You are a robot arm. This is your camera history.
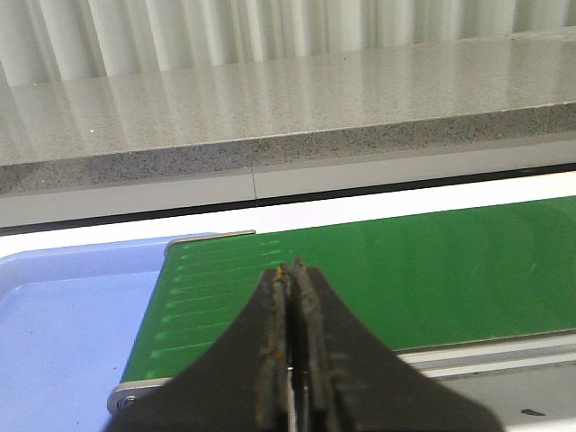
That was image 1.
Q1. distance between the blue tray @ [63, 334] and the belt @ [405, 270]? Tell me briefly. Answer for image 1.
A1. ~29.9 cm

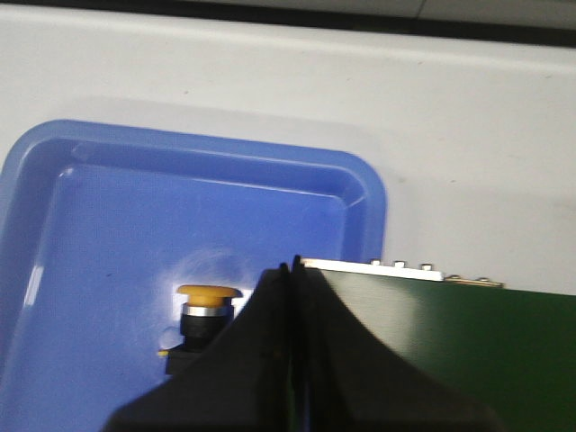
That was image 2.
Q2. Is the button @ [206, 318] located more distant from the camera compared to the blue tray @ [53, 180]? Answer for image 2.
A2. no

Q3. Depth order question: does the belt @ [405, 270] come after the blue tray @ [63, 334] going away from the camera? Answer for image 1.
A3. no

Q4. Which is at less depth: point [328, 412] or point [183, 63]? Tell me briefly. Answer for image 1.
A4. Point [328, 412], by the look of it.

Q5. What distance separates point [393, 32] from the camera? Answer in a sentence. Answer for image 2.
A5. Point [393, 32] sits about 35.3 cm away.

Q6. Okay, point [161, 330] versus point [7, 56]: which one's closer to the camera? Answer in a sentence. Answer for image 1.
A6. It looks like point [161, 330] is nearer.

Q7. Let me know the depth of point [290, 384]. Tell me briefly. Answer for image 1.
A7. Roughly 8.7 cm from the viewpoint.

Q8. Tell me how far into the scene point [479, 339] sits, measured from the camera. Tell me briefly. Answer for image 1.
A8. Looks like 25.3 cm.

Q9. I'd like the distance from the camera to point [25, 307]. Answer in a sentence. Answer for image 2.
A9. It's roughly 30.5 cm from the lens.

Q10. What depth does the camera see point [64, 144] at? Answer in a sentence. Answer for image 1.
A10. It's about 59.3 cm away.

